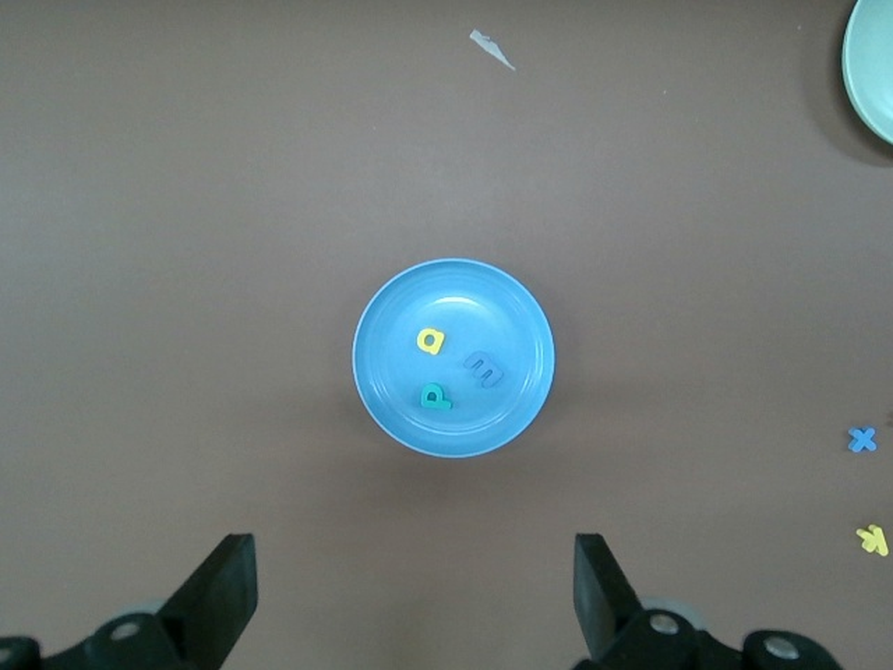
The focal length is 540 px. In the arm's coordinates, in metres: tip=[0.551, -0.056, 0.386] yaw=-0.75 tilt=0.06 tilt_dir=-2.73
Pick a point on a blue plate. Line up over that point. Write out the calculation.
Blue plate: pixel (454, 349)
Where the gripper would land: (450, 346)
Offset right in the image ≈ 0.004 m
Offset up in the image ≈ -0.003 m
Image right, in the arm's axes = (cos(yaw), sin(yaw)) = (cos(-0.75), sin(-0.75)) = (0.732, -0.682)
Image up, in the arm's axes = (-sin(yaw), cos(yaw)) = (0.682, 0.732)
Move = offset right × image right + offset up × image up = 0.004 × (0.732, -0.682) + (-0.003) × (0.682, 0.732) = (0.001, -0.005) m
New position = tip + move = (0.551, -0.056) + (0.001, -0.005) = (0.552, -0.061) m
Distance to move = √(0.001² + (-0.005)²) = 0.005 m
Lined up before the move (within 0.02 m)? 0.005 < 0.02, so yes
